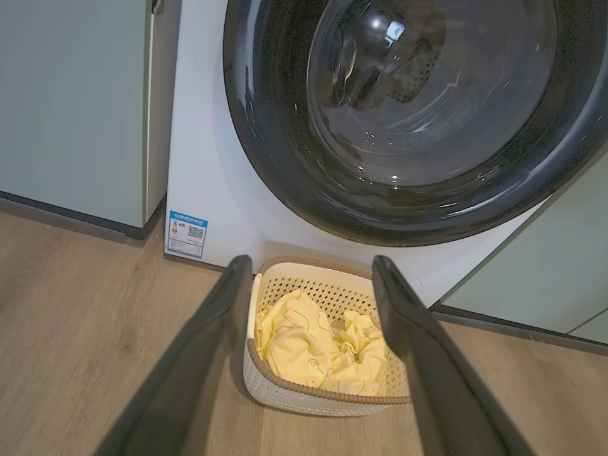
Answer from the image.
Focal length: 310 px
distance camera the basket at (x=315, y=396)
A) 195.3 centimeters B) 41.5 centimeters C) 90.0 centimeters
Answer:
B)
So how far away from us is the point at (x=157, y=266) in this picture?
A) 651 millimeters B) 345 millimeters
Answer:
A)
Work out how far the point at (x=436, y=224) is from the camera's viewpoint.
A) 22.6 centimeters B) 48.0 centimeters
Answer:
B)
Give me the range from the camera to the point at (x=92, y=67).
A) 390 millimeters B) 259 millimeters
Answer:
A)
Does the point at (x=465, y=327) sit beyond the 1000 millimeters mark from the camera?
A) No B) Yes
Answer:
A)
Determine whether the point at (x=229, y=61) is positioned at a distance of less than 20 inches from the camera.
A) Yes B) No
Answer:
A)
